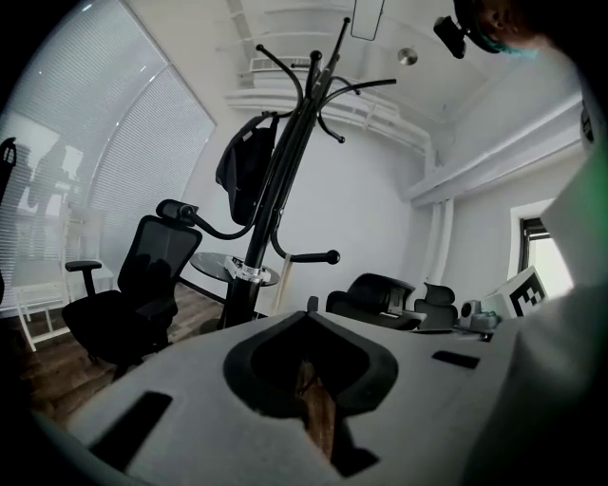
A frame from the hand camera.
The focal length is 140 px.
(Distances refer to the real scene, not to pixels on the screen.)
1. If I drew a straight line from point (211, 175) to point (372, 289), how long would it be?
The straight-line distance between point (211, 175) and point (372, 289) is 2.23m.
2. What's the z-distance of point (372, 289) from the camera?
The distance from the camera to point (372, 289) is 0.61m.
3. What's the camera depth reading for point (358, 116)?
The camera is separated from point (358, 116) by 1.39m.
4. Estimate the depth separation of point (335, 198) relative to point (260, 327).
Along the optical axis, point (335, 198) is offset behind point (260, 327) by 1.58m.
